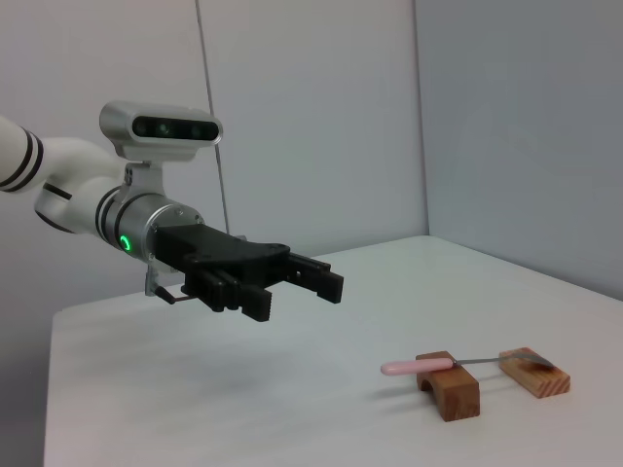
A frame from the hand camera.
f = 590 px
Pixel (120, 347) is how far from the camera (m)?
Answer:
0.64
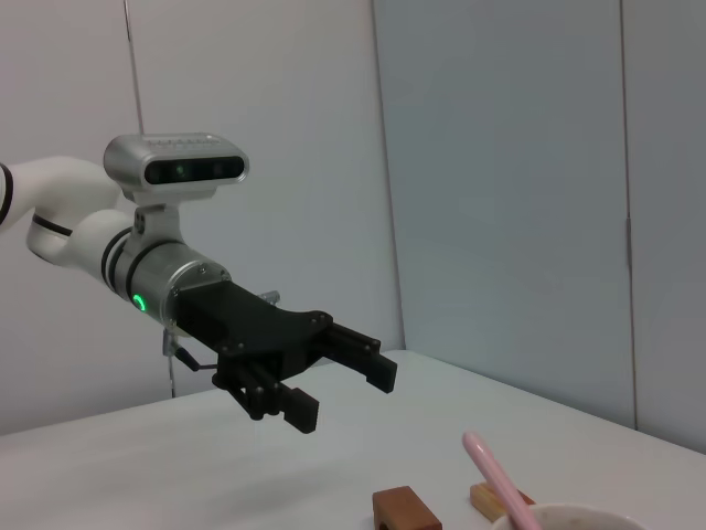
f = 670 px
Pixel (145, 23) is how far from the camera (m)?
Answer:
0.81
